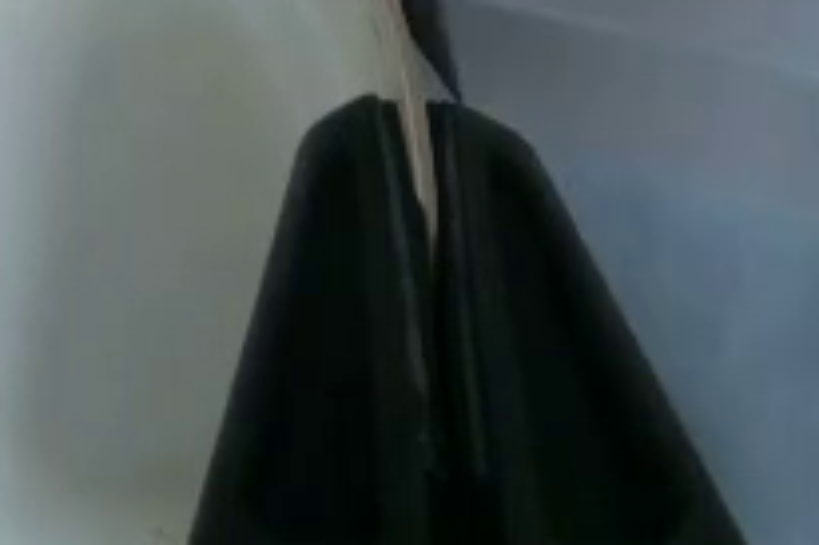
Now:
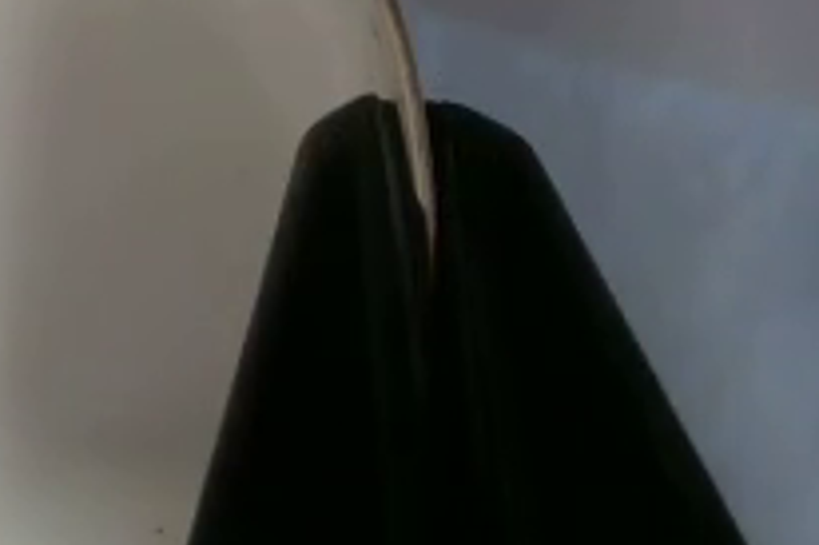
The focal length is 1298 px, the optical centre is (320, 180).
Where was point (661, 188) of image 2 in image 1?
[679, 270]
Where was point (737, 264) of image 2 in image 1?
[739, 333]
